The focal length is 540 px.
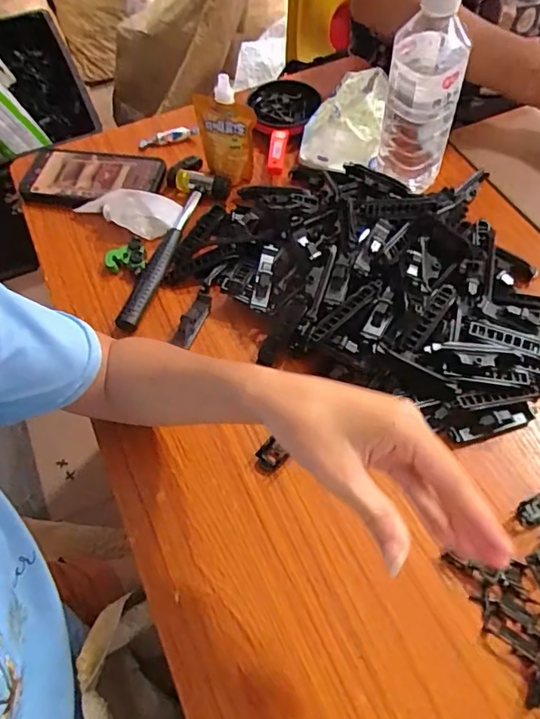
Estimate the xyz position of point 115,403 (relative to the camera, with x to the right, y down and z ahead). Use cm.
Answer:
(-11.9, 3.4, 41.0)

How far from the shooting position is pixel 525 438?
18.06 inches

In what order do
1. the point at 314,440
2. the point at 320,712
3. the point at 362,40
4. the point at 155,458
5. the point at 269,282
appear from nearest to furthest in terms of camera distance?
1. the point at 314,440
2. the point at 320,712
3. the point at 155,458
4. the point at 269,282
5. the point at 362,40

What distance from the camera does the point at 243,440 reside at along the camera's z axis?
0.464 meters

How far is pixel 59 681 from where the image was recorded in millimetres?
391

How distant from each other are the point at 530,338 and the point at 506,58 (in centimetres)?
34.6

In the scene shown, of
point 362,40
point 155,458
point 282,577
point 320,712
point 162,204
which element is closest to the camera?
point 320,712

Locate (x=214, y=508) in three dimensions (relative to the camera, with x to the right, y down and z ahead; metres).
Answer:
(-0.045, 0.122, 0.436)

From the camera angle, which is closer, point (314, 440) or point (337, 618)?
point (314, 440)

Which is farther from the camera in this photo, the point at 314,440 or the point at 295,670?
the point at 295,670

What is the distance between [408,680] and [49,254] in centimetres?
53.0

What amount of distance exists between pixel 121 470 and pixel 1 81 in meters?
1.065

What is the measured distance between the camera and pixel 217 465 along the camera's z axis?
0.455 meters

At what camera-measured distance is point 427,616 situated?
15.29 inches

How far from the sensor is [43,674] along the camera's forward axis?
38.6 cm

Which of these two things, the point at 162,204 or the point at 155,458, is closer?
the point at 155,458

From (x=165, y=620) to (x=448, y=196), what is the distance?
0.491m

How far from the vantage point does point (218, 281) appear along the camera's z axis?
54.6 centimetres

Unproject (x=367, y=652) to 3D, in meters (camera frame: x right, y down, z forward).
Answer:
(0.069, 0.208, 0.376)

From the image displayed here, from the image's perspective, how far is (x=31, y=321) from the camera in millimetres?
352

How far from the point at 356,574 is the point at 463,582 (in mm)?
79

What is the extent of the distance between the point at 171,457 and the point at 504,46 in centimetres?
57.4

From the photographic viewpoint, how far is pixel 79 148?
0.682 meters
